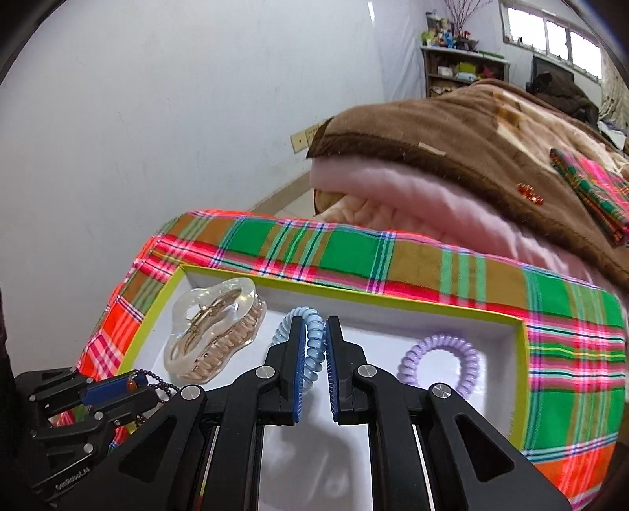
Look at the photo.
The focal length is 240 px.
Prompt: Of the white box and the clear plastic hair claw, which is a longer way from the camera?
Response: clear plastic hair claw

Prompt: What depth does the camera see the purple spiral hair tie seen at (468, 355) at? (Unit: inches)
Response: 4.9

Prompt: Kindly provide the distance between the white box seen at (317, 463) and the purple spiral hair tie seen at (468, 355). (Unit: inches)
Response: 4.5

